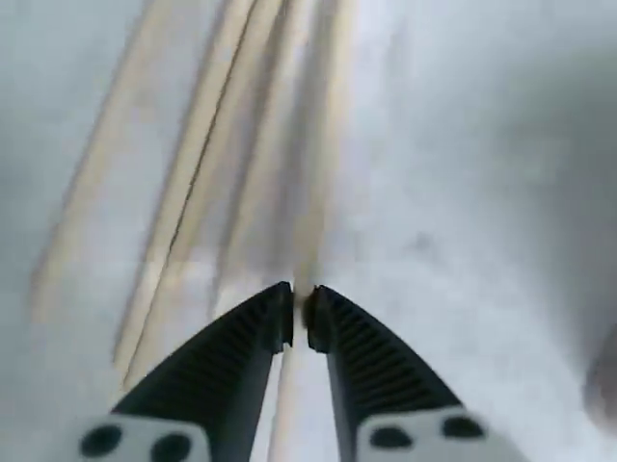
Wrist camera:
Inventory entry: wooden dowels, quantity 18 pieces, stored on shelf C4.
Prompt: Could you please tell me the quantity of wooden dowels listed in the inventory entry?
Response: The inventory entry lists 18 pieces.

Prompt: Of the surface at [113, 347] and the surface at [563, 50], which sits deeper in the scene?
Response: surface at [113, 347]

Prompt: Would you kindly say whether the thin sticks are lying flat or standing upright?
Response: Lying flat

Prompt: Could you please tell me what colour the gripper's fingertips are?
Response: Black

Prompt: Let me know the depth of the surface at [319, 448]. Use centimeters.
Response: 17.0

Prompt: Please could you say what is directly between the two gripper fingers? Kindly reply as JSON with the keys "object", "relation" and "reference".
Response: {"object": "thin stick", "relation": "between", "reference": "gripper fingers"}

Prompt: Please estimate how far the surface at [113, 347] lies from the white table @ [463, 192]. Use centimeters.
Response: 13.5

